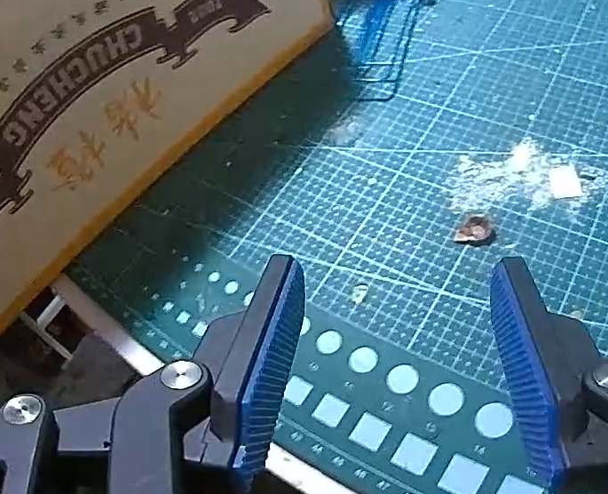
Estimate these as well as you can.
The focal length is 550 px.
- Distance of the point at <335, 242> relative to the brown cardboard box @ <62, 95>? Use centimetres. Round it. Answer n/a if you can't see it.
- 15 centimetres
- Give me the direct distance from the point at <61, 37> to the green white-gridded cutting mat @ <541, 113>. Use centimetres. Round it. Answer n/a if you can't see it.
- 24 centimetres
